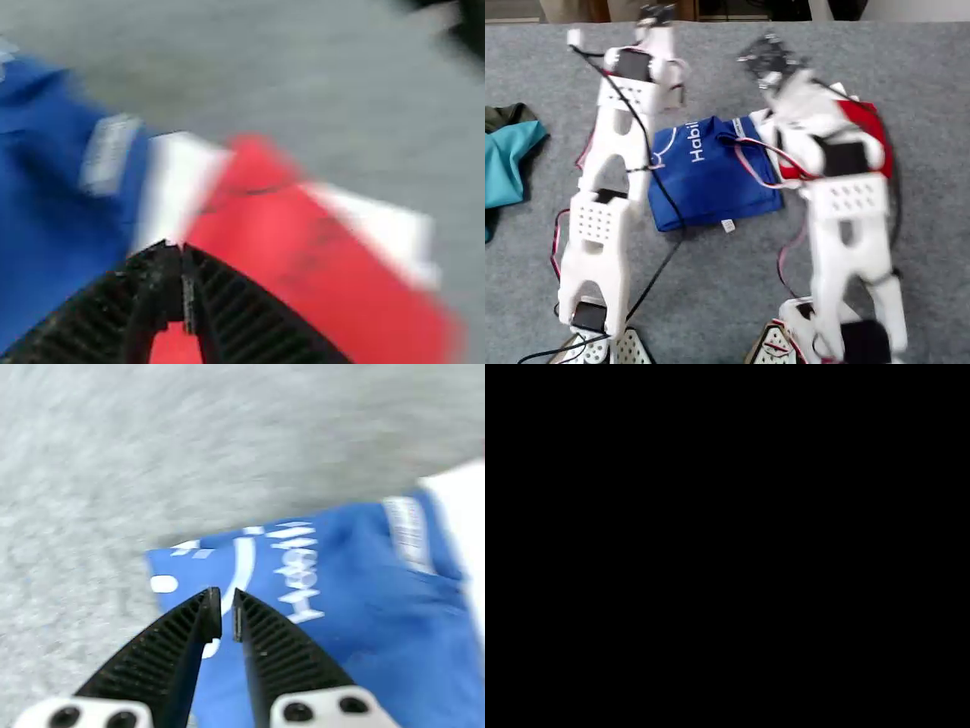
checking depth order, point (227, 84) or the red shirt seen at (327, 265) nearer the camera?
the red shirt seen at (327, 265)

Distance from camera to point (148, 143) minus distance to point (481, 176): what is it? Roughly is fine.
-4 in

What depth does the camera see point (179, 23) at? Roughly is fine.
13 in

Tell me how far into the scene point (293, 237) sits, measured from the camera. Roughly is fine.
11 in

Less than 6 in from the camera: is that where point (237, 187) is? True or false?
false

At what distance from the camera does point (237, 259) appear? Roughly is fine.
11 in

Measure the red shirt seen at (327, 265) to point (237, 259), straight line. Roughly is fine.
2 in

